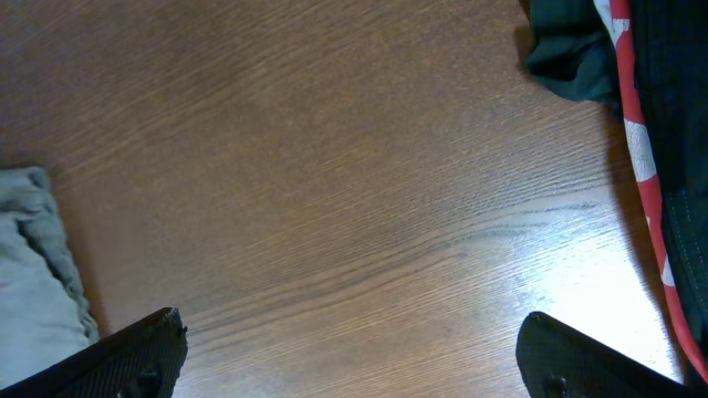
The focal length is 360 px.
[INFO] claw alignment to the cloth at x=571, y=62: 13.7 centimetres right, 5.6 centimetres up
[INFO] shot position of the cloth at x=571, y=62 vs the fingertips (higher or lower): higher
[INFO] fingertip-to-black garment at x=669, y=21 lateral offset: 17.1 centimetres right
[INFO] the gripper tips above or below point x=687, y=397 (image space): above
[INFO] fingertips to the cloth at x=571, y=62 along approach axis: 16.8 centimetres
